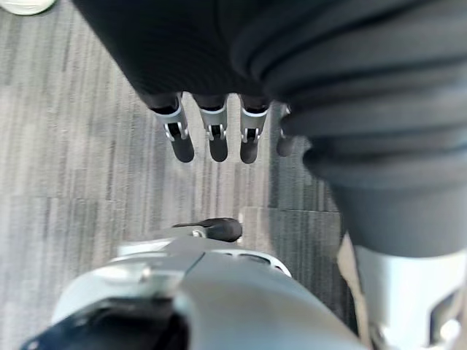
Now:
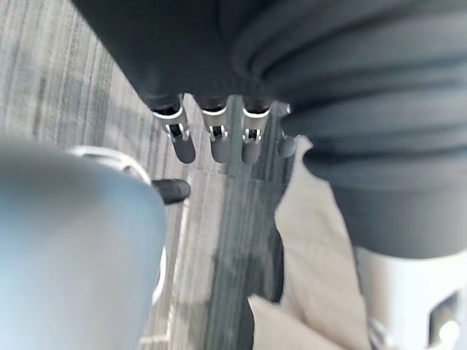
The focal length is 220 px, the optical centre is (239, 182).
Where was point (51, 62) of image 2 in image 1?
[119, 127]
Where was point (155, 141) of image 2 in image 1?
[207, 184]
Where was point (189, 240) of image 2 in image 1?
hidden
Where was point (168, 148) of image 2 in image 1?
[219, 188]
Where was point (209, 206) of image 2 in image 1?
[263, 243]
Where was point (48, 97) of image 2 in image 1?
[118, 156]
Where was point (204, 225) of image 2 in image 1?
hidden
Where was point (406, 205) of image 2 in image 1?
on the gripper
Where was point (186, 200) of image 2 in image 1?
[239, 238]
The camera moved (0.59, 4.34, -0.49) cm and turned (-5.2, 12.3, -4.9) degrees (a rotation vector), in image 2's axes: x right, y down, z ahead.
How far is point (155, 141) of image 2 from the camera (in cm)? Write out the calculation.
Match in image 1: (207, 184)
Lens distortion: small
Corrected for the turn = (207, 184) rotated by (5.2, -12.3, 4.9) degrees = (157, 158)
Parallax in y = 158 - 141 = 17 px
Pixels from centre = 158 - 182 = -24 px
Depth = (focal length * move down - pixels from centre * move ahead) / parallax = (220 * 4.34 - (-24) * (-0.49)) / 17 = (954.8 - 11.76) / 17 = 943.04 / 17 = 55.5 cm
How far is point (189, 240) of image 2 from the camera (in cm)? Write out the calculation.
Match in image 1: hidden, so can't triangulate
Depth by eye ≈ 61.2 cm
